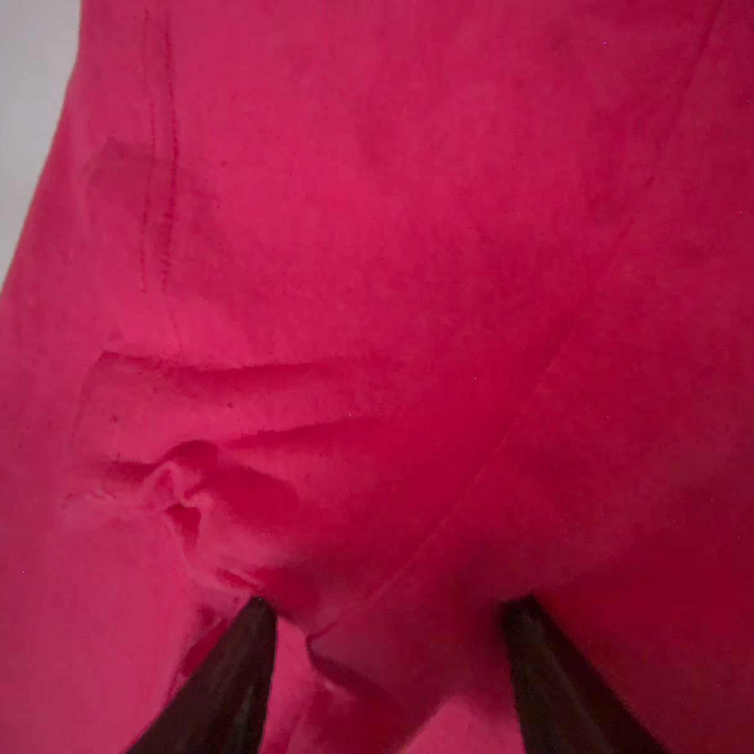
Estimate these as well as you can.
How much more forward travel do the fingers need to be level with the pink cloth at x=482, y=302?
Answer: 2.7 centimeters.
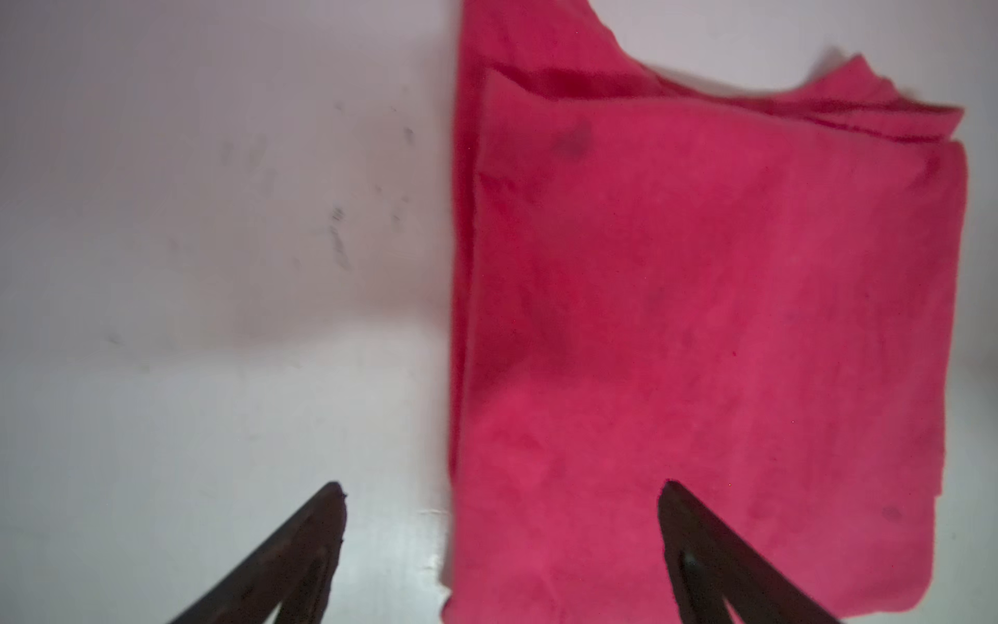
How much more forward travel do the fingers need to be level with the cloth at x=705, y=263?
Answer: 7.3 centimeters.
